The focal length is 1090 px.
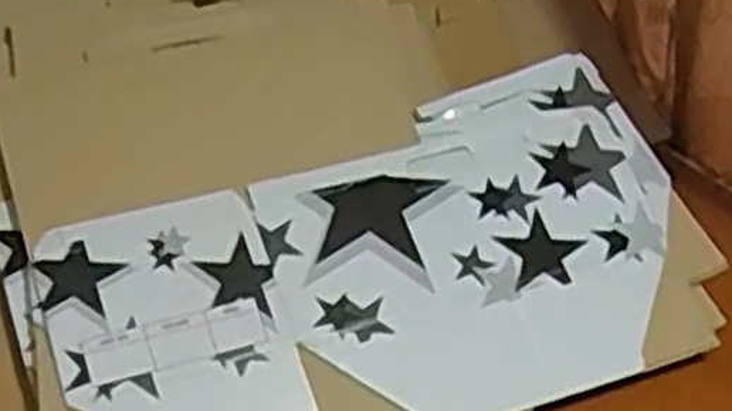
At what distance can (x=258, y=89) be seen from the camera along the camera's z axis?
85.9cm

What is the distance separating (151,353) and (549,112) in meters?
0.339

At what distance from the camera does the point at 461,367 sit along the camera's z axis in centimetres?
69.2

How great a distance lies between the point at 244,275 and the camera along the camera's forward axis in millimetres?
711

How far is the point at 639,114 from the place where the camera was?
1006 millimetres

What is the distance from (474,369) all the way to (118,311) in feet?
0.747

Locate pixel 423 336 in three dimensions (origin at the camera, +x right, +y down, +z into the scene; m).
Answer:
(0.037, 0.085, 0.706)

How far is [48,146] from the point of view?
82.5 centimetres

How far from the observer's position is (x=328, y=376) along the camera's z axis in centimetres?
68.7

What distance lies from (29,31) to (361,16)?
9.80 inches

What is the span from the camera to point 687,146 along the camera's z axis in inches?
38.07

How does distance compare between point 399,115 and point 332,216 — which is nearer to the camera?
point 332,216

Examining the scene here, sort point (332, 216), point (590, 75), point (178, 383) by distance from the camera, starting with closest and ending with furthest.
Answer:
point (178, 383) → point (332, 216) → point (590, 75)

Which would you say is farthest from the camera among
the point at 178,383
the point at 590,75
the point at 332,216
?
the point at 590,75

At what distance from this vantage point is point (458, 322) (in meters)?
0.716

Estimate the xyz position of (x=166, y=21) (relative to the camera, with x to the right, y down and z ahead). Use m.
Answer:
(-0.147, -0.135, 0.812)

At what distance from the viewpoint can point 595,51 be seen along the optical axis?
101.9 centimetres

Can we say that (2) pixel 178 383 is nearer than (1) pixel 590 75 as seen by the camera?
Yes

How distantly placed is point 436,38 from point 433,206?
0.204m

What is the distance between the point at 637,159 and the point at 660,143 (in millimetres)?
210

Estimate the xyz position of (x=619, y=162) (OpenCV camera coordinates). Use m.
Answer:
(0.185, -0.032, 0.794)

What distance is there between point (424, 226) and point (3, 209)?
0.925 ft

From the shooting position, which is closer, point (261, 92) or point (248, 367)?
point (248, 367)
